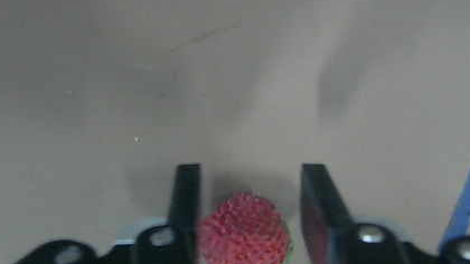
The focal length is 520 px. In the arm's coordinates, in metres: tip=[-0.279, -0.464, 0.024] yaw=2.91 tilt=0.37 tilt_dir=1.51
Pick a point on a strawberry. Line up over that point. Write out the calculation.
Strawberry: at (243, 237)
Going straight down, the gripper lands at: (242, 136)
Error right in the image ≈ -0.002 m
Error up in the image ≈ -0.022 m
Image right, in the arm's axes = (cos(yaw), sin(yaw)) = (cos(2.91), sin(2.91)) = (-0.973, 0.230)
Image up, in the arm's axes = (-sin(yaw), cos(yaw)) = (-0.230, -0.973)
Move = error right * image right + error up * image up = -0.002 * (-0.973, 0.230) + (-0.022) * (-0.230, -0.973) = (0.007, 0.021) m
Goal = tip + move = (-0.279, -0.464) + (0.007, 0.021) = (-0.272, -0.443) m
Distance to move = sqrt(0.007^2 + 0.021^2) = 0.022 m
Already lined up (within 0.02 m)? 0.022 >= 0.02, so no
